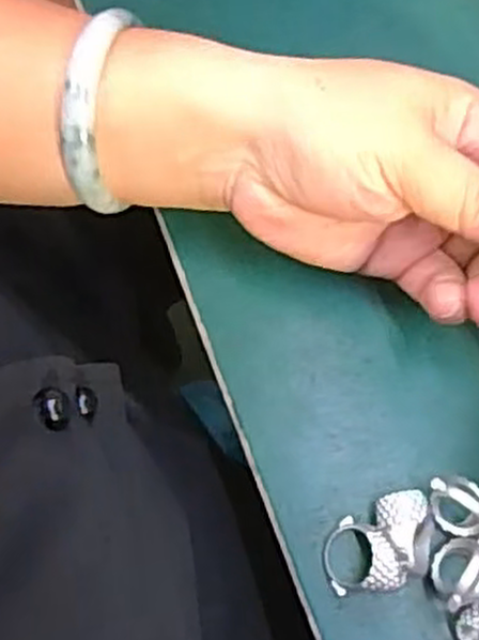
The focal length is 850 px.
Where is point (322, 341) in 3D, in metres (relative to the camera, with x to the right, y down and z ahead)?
(0.031, 0.008, 0.313)

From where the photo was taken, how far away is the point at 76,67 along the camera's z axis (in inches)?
10.48

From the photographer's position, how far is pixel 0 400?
21.8 centimetres

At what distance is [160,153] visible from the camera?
273mm

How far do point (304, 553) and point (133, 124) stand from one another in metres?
0.155

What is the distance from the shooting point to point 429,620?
0.289 metres

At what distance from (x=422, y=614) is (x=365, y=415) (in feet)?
0.230

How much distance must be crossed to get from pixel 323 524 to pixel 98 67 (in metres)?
0.170

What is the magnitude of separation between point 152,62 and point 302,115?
5.3cm

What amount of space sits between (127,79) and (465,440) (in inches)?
6.73

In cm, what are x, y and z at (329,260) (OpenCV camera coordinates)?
(3.1, -2.1, 28.9)

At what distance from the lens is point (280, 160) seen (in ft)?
0.829

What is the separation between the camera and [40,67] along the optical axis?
275mm

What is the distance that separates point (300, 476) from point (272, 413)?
2.5cm

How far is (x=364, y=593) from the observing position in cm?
29.2

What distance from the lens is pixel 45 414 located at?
9.27 inches

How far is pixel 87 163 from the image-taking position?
0.275m

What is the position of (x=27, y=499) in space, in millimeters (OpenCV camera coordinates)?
(-51, 43, 213)
